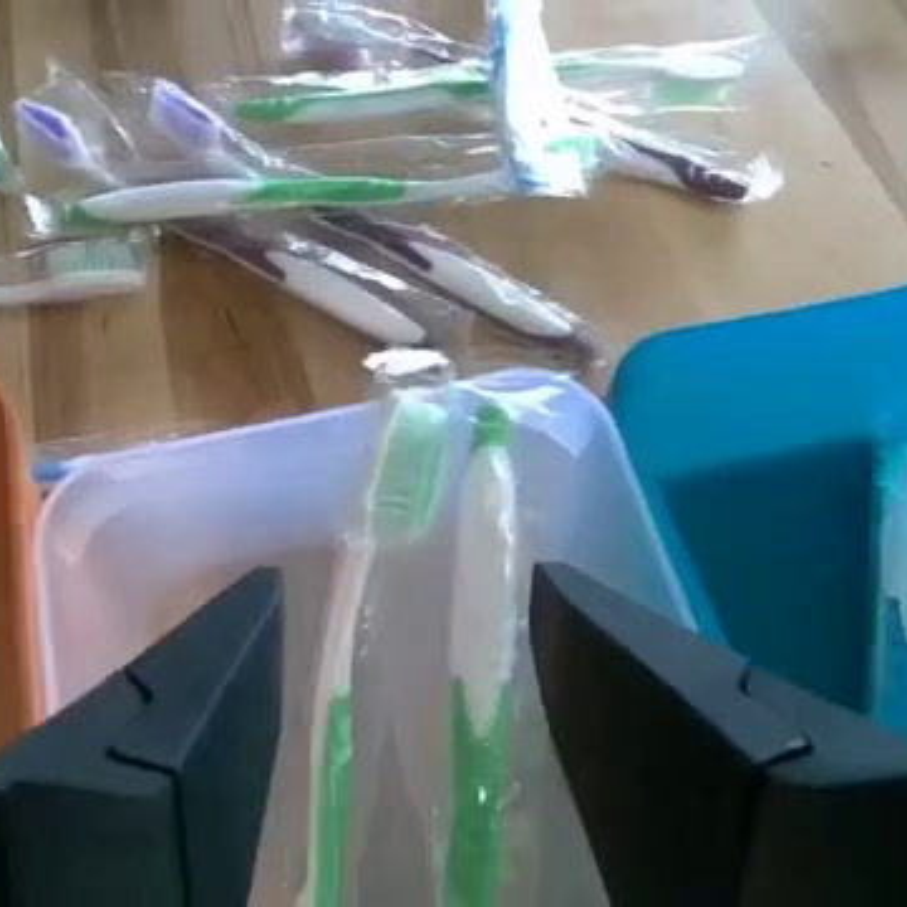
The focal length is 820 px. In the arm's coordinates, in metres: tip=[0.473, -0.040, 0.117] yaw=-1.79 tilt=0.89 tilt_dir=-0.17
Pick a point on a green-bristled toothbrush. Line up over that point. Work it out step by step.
Green-bristled toothbrush: at (492, 593)
Spot straight below the gripper: (412, 727)
Gap right in the picture ≈ 0.018 m
Gap up in the picture ≈ 0.022 m
Picture right, in the arm's axes = (cos(yaw), sin(yaw)) = (cos(-1.79), sin(-1.79)) = (-0.217, -0.976)
Picture up, in the arm's axes = (-sin(yaw), cos(yaw)) = (0.976, -0.217)
Move = gap right × picture right + gap up × picture up = 0.018 × (-0.217, -0.976) + 0.022 × (0.976, -0.217) = (0.018, -0.022) m
New position = tip + move = (0.473, -0.040) + (0.018, -0.022) = (0.491, -0.062) m
Length of the move = √(0.018² + (-0.022)²) = 0.028 m
Already lined up (within 0.02 m)? 0.028 ≥ 0.02, so no
